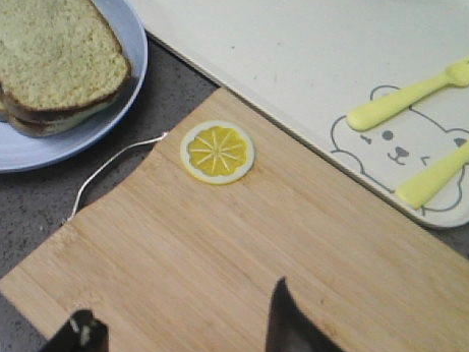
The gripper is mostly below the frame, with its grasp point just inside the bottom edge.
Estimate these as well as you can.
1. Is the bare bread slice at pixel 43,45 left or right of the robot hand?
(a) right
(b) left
b
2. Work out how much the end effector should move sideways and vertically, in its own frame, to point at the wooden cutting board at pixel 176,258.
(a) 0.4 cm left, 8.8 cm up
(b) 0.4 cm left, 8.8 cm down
b
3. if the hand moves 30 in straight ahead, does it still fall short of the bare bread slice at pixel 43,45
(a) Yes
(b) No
b
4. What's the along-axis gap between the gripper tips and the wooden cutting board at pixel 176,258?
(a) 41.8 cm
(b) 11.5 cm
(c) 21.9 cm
c
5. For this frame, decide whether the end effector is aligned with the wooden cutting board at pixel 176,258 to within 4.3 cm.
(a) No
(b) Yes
a
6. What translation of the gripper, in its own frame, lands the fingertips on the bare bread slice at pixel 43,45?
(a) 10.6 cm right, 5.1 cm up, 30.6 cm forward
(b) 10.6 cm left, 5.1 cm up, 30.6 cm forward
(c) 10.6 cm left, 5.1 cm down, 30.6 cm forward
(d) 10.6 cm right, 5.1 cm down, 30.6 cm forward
b
